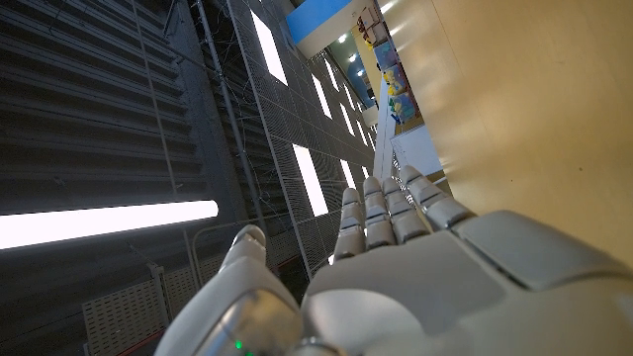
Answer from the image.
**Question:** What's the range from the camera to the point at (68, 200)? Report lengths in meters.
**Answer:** Its depth is about 2.00 metres.

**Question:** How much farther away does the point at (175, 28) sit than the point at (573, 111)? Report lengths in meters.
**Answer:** Just about 3.51 metres.

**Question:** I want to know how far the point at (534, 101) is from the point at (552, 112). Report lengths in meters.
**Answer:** They're about 0.03 metres apart.

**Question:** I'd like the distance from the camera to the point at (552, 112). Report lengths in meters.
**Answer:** About 0.24 metres.

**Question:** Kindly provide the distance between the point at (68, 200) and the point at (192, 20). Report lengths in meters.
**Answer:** Close to 3.36 metres.

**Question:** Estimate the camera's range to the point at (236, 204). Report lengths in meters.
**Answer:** 3.23 metres.

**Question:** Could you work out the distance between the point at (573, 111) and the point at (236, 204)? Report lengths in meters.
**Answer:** Looks like 3.36 metres.

